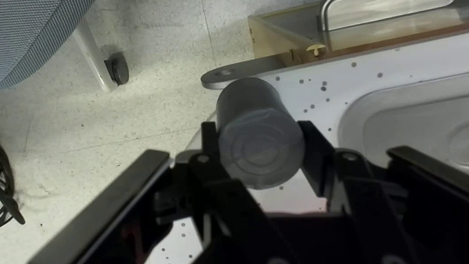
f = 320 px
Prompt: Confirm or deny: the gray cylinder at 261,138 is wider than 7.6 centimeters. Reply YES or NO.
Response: NO

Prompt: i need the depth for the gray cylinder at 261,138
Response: 145 millimeters

